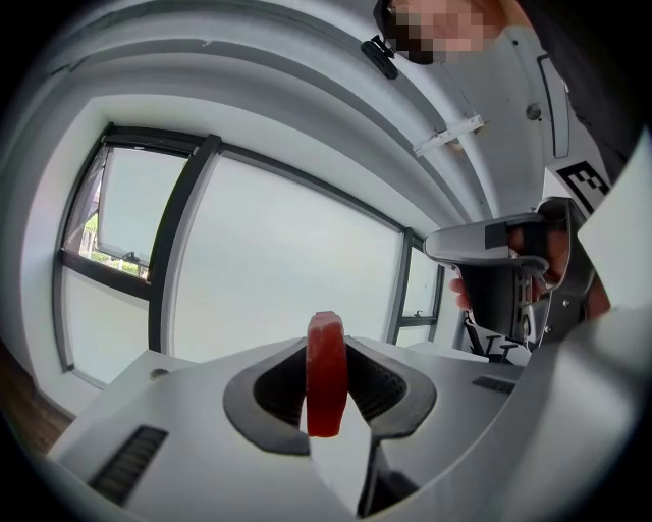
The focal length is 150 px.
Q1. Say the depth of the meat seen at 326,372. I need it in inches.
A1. About 2.6 inches.

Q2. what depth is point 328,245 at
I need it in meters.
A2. About 1.020 meters.

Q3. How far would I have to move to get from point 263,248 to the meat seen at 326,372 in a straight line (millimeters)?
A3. About 849 millimeters.

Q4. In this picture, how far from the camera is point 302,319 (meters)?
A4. About 0.929 meters.

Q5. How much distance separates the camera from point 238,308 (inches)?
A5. About 29.8 inches.

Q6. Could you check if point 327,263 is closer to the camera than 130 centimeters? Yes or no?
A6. Yes.

